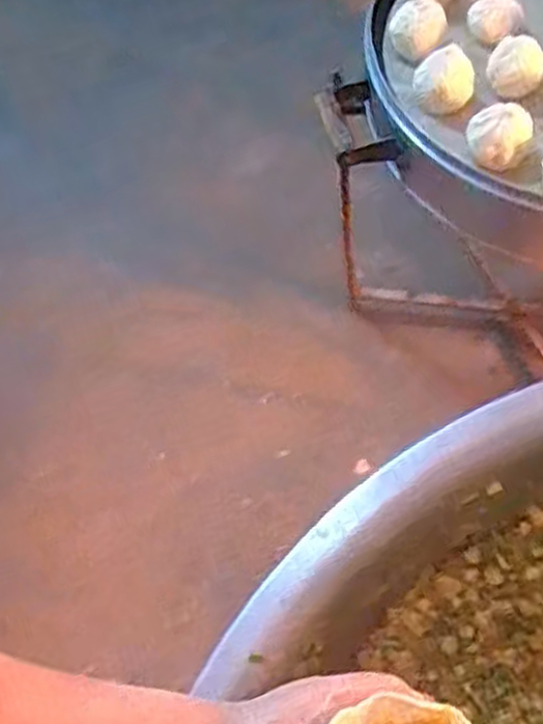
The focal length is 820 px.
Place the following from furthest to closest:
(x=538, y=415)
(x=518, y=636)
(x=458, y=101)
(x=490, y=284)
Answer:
(x=490, y=284), (x=458, y=101), (x=518, y=636), (x=538, y=415)

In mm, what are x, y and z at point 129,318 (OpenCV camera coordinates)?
(-258, -77, 1578)

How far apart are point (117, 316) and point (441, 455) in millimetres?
1163

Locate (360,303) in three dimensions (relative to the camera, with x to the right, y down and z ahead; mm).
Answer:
(165, -105, 1497)

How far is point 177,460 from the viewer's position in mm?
1445

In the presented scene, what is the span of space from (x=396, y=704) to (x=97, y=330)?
49.36 inches

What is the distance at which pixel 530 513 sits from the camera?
54.9 cm

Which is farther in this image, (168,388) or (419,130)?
(168,388)

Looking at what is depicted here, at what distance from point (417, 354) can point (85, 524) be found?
25.04 inches

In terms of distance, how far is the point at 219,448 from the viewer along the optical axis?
1448mm

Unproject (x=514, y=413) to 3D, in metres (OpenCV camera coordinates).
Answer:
(0.150, 0.032, 0.491)

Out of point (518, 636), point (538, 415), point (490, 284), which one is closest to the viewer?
point (538, 415)

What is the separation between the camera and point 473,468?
490 millimetres

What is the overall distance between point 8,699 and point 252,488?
40.81 inches

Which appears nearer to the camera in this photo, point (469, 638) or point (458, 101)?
point (469, 638)

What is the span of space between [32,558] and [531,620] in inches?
39.46

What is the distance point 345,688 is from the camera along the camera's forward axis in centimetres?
39.4

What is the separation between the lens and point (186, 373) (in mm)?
1527

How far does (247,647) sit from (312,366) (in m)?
1.05

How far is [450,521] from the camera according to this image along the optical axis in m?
0.51

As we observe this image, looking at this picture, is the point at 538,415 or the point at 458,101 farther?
the point at 458,101

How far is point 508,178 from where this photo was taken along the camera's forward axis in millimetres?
887

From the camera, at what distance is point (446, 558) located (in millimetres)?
541
